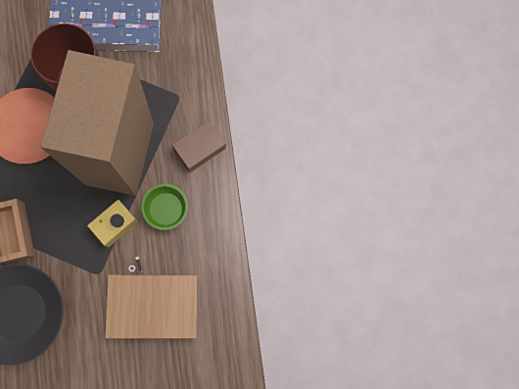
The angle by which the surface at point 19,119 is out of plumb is 90 deg.
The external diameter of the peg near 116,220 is 2.1cm.
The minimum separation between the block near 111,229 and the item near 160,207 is 1.3cm.
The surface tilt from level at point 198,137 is 0 deg.
